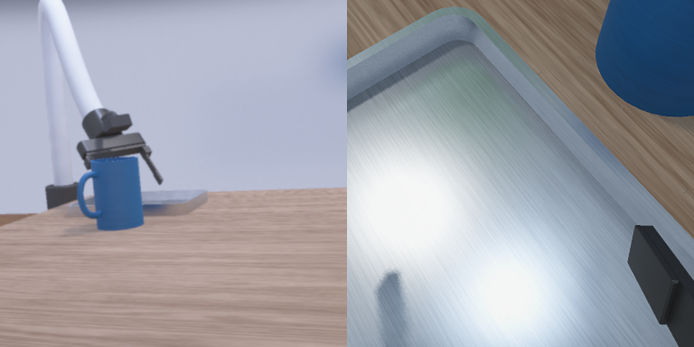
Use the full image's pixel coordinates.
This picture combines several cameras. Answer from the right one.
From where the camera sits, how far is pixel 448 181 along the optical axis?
0.151 meters

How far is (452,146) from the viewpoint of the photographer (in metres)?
0.157

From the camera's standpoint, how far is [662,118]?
0.167 metres

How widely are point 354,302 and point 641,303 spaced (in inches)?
4.57

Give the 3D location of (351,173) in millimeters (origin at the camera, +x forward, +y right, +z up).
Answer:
(151, -81, 0)

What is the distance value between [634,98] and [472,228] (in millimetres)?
101

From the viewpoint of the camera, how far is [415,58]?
17.5cm

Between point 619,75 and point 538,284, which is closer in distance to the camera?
point 538,284

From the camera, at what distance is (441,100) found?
166 millimetres

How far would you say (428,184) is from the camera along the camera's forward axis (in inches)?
5.91

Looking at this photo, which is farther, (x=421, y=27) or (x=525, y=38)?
(x=525, y=38)

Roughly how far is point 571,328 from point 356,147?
12.7 centimetres

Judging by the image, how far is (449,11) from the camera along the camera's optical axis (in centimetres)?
16.5

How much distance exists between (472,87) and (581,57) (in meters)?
0.062

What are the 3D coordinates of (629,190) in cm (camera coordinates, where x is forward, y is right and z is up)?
(13.2, 4.3, -0.7)

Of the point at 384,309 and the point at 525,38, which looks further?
the point at 525,38

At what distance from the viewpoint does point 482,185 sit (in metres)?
0.150
